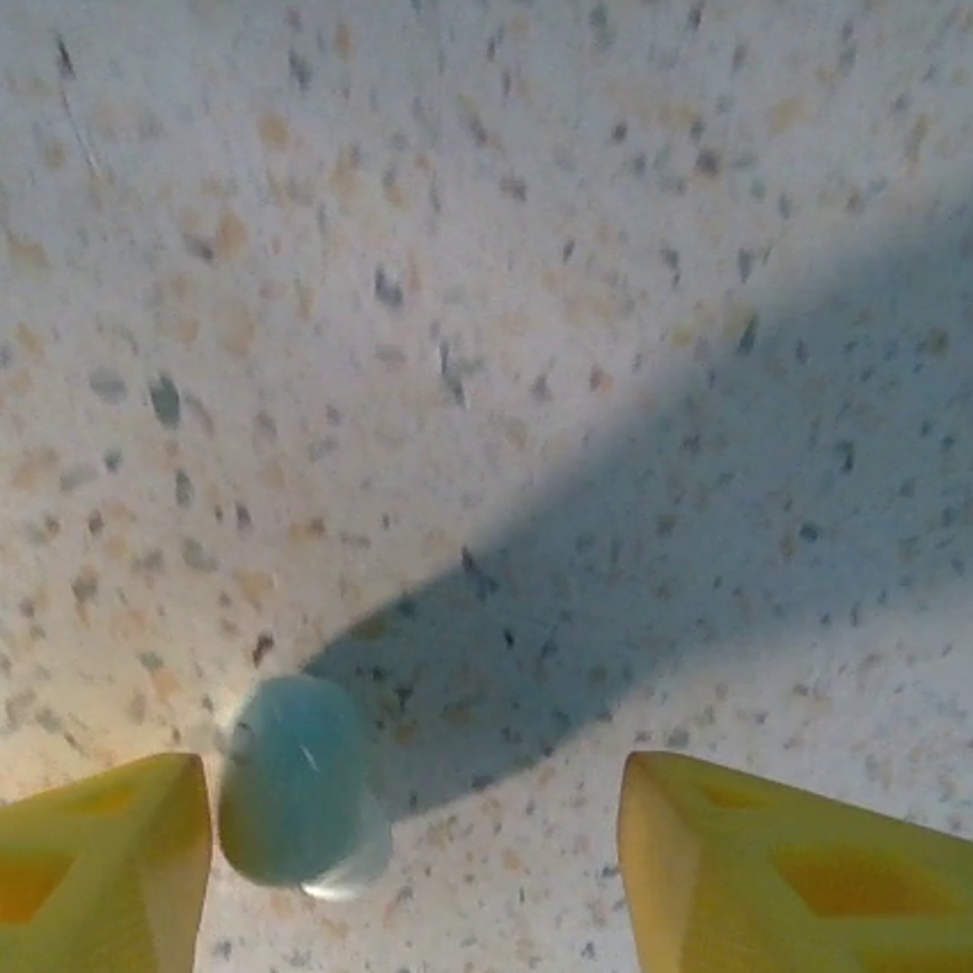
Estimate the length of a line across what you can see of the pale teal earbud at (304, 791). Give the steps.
Physical size ≈ 2.3 cm
Endpoints: (304, 674), (304, 889)
Size in the image = 889 − 674 = 215 px
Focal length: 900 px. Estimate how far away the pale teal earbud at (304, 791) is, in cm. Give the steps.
Distance = focal length × physical size / size in the image = 900 × 2.3 / 215 = 9.6 cm
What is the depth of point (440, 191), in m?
0.096
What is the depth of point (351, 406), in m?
0.098
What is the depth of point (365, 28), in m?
0.092
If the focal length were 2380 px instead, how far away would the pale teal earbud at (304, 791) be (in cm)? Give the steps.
Distance = focal length × physical size / size in the image = 2380 × 2.3 / 215 = 25.5 cm
